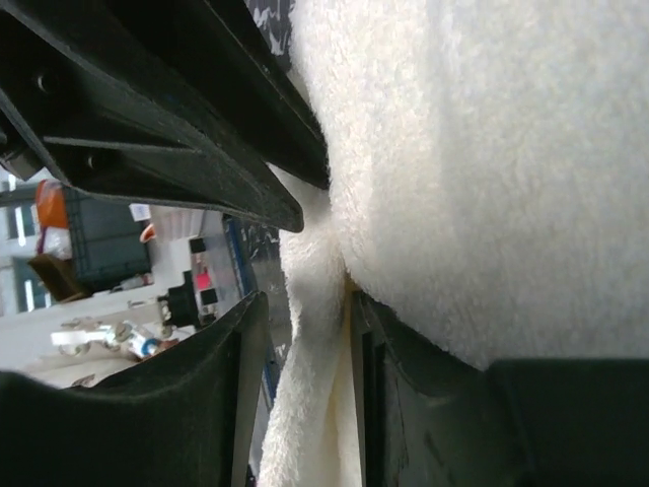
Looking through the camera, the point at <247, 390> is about 4.5 inches away.
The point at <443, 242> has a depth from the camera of 3.8 inches.
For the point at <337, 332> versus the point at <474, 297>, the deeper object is the point at <337, 332>.
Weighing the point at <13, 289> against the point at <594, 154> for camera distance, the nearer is the point at <594, 154>.
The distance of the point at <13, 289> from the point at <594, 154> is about 121.9 inches.
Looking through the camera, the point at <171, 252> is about 95.8 inches away.
